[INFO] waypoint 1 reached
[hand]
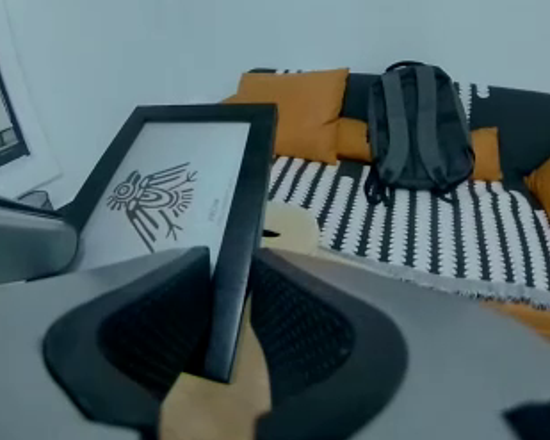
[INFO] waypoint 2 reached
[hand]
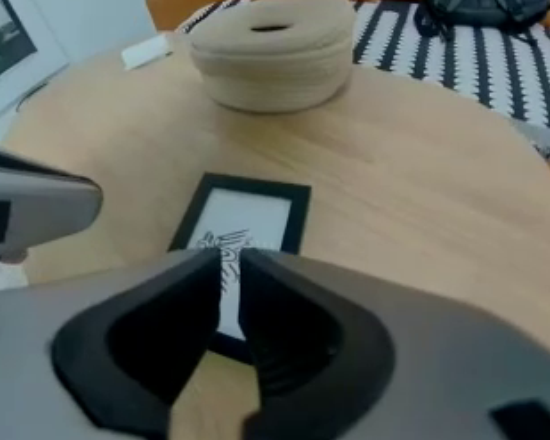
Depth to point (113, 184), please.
29.8 centimetres, roughly.
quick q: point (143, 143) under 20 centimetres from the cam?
Nope.
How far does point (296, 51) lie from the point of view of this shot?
It's about 23.5 centimetres away.
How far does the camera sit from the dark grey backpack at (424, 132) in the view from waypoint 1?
I'd say 81.4 centimetres.
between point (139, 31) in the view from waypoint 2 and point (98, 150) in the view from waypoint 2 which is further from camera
Point (139, 31) in the view from waypoint 2, it's more distant.
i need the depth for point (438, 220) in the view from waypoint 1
About 75.8 centimetres.
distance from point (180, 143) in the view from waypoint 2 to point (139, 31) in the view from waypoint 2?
It comes to 139.2 centimetres.
